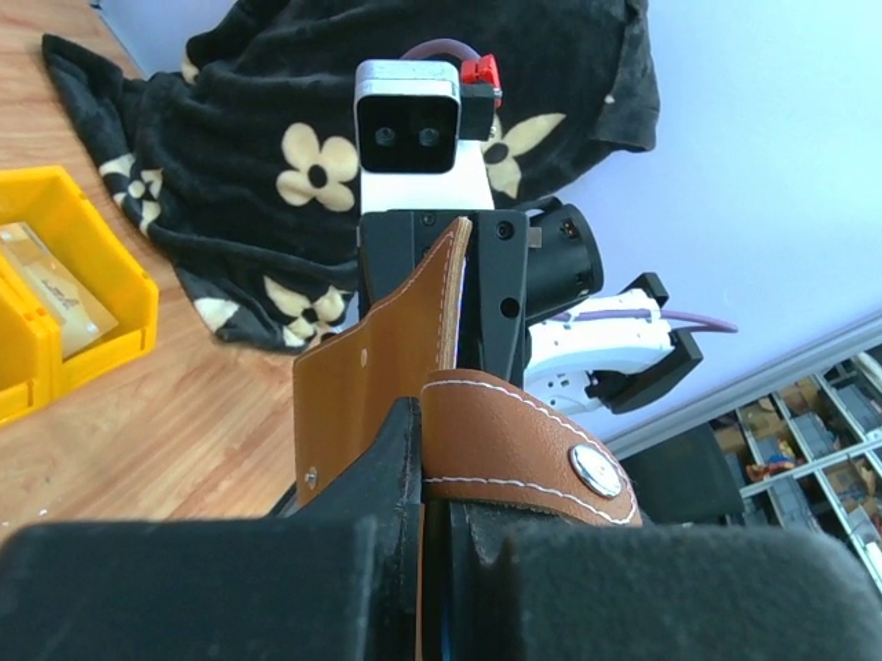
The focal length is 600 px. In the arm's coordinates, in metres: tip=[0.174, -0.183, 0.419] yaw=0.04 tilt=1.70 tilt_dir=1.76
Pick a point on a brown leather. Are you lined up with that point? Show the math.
Brown leather: at (368, 368)
Going straight down, the gripper lands: left of the image
Error right in the image ≈ -0.012 m, ignoring height (the point only appears right of the landing spot because of the viewpoint)
Error up in the image ≈ 0.017 m
Image right, in the arm's axes = (cos(yaw), sin(yaw)) = (cos(0.04), sin(0.04)) = (0.999, 0.040)
Image up, in the arm's axes = (-sin(yaw), cos(yaw)) = (-0.040, 0.999)
Move = error right * image right + error up * image up = -0.012 * (0.999, 0.040) + 0.017 * (-0.040, 0.999) = (-0.013, 0.017) m
Target = tip + move = (0.174, -0.183) + (-0.013, 0.017) = (0.161, -0.166) m
Length of the move = sqrt((-0.013)^2 + 0.017^2) = 0.021 m
Lined up (within 0.02 m)? 0.021 >= 0.02, so no
